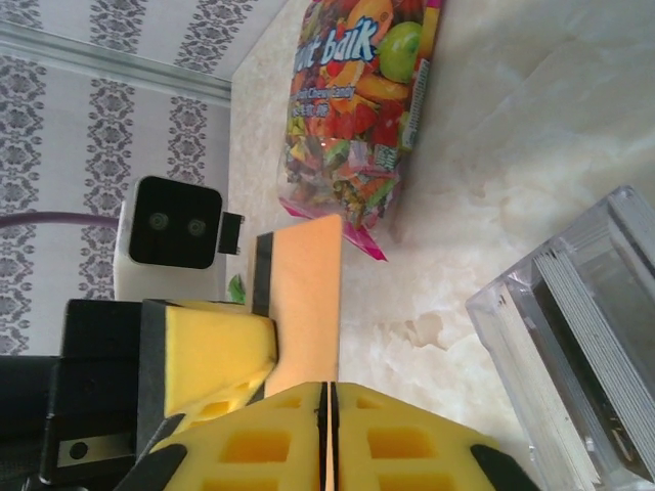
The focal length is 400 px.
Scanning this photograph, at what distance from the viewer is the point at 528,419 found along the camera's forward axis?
0.606ft

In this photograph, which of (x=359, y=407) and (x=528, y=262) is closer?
(x=359, y=407)

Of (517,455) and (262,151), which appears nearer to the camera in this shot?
(517,455)

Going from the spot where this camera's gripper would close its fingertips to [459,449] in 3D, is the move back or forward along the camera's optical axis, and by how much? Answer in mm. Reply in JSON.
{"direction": "back", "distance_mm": 32}

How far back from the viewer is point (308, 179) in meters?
0.42

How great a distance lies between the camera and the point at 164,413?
122 millimetres

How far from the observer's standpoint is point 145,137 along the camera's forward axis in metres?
0.74

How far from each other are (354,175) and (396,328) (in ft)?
0.43

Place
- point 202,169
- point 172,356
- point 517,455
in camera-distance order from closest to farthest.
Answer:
1. point 172,356
2. point 517,455
3. point 202,169

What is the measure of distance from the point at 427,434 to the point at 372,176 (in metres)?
0.27

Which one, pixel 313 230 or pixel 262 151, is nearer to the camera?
pixel 313 230

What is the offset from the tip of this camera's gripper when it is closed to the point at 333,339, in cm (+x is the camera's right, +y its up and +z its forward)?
(0.1, 1.3, 0.9)

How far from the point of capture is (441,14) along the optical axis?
303 mm

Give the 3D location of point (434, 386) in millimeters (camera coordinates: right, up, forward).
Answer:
(79, -100, 295)

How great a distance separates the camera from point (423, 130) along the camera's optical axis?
0.32 metres

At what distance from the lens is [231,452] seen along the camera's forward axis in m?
0.07

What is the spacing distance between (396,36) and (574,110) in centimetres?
13.6

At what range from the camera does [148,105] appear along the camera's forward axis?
74.6 cm

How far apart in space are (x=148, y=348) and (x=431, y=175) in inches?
9.33

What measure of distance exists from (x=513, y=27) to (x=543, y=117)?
67 mm

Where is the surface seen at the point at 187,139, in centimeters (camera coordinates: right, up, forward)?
(-27.2, 21.5, 78.1)

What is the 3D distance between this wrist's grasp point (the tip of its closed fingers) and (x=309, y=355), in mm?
18

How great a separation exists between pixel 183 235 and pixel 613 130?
0.720 feet

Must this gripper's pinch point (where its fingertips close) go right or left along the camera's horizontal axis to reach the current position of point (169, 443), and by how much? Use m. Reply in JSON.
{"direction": "left", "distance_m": 0.026}

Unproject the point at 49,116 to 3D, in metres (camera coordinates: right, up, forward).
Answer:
(-0.465, 0.224, 0.665)

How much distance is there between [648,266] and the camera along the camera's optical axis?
133 millimetres

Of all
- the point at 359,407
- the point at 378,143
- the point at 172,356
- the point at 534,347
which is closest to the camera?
the point at 359,407
